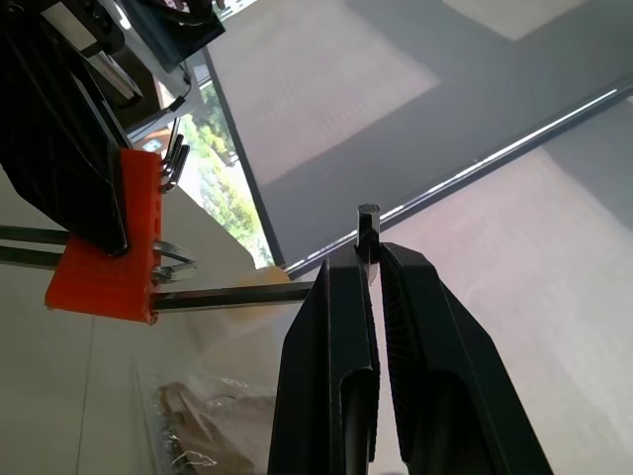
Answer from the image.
Depth reading at the block at [141, 230], in millimeters? No need to be exact. The block at [141, 230] appears at a camera distance of 112 millimetres.
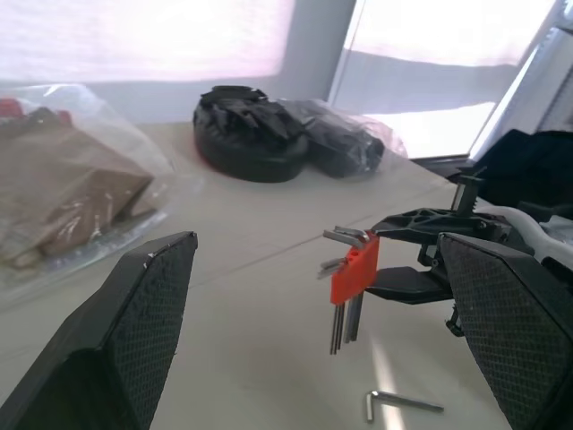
Depth reading at the loose hex key at [412, 402], in millimeters? No need to be exact. The loose hex key at [412, 402] appears at a camera distance of 283 millimetres.
